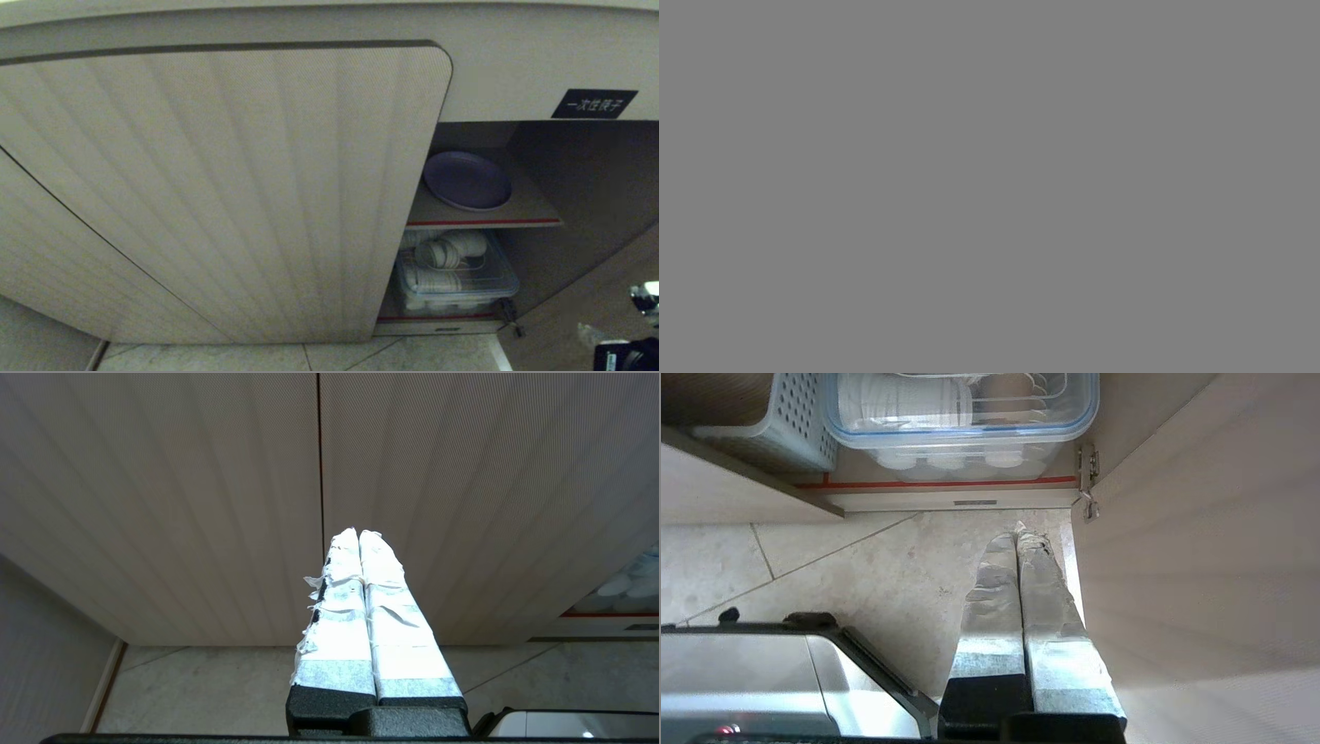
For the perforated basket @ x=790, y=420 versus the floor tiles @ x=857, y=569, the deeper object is the floor tiles.
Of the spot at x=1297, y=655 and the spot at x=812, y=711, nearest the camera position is the spot at x=1297, y=655.
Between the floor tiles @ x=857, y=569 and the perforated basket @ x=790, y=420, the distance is 12.3 inches.
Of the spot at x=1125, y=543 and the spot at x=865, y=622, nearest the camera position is the spot at x=1125, y=543.
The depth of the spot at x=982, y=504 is 23.9 inches.
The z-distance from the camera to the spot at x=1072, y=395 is 15.1 inches.
